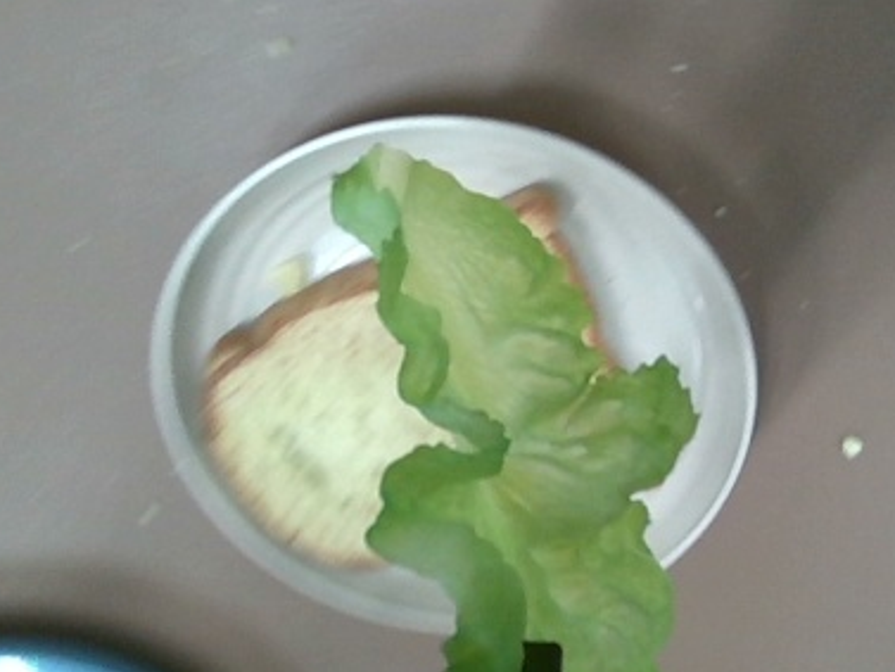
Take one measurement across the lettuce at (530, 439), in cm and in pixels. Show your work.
Physical span ≈ 5.1 cm
Opposite edges: (407, 453), (695, 422)
Apparent span = sqrt((695 - 407)^2 + (453 - 422)^2) = 290 px
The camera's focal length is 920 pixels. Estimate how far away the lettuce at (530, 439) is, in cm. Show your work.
Distance from the camera = focal length * physical span / apparent span = 920 * 5.1 / 290 = 16.2 cm
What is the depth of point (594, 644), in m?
0.16
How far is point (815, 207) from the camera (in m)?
0.30
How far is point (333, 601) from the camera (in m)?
0.36
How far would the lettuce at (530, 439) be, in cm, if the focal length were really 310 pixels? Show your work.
Distance from the camera = focal length * physical span / apparent span = 310 * 5.1 / 290 = 5.5 cm
